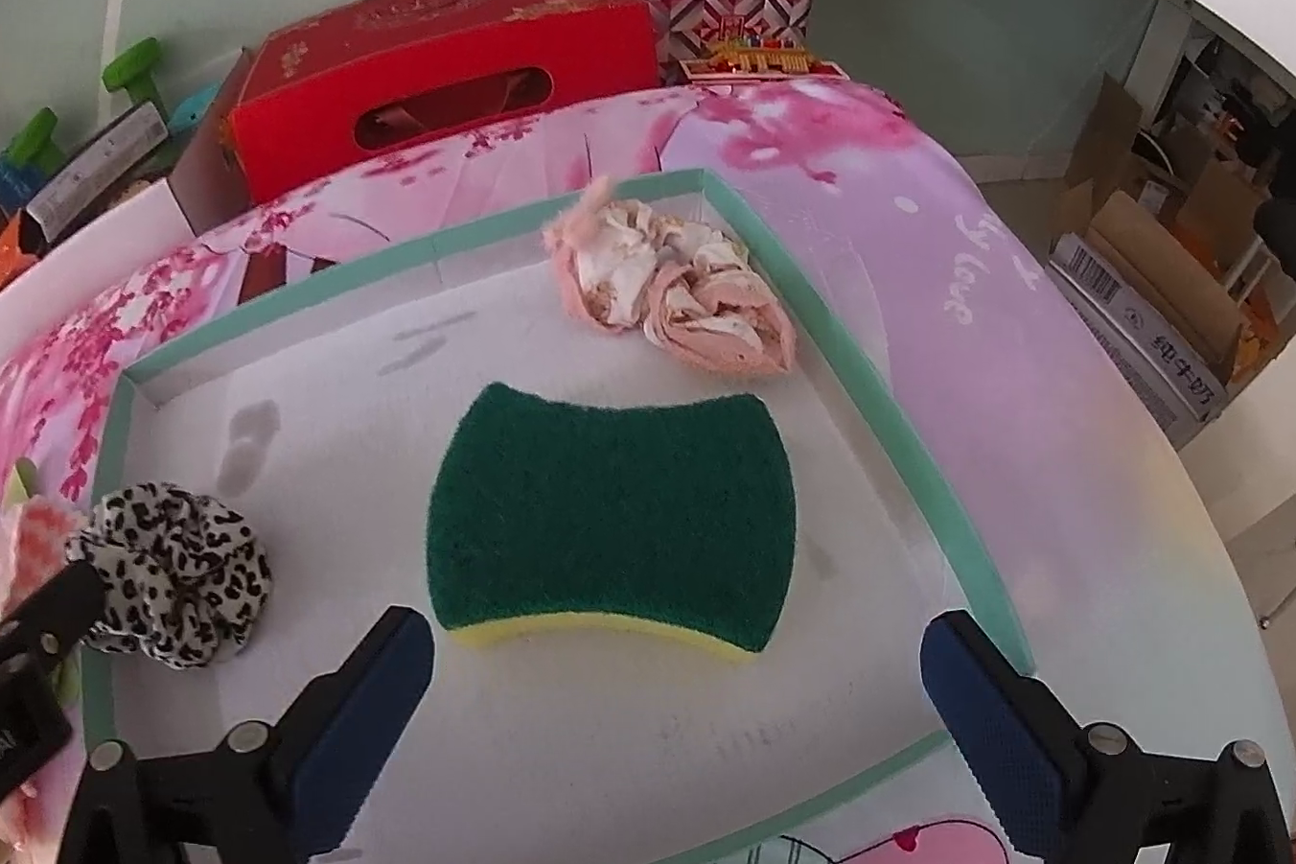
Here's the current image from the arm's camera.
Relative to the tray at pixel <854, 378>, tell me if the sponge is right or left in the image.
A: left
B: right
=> A: left
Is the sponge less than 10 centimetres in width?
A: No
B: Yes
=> B: Yes
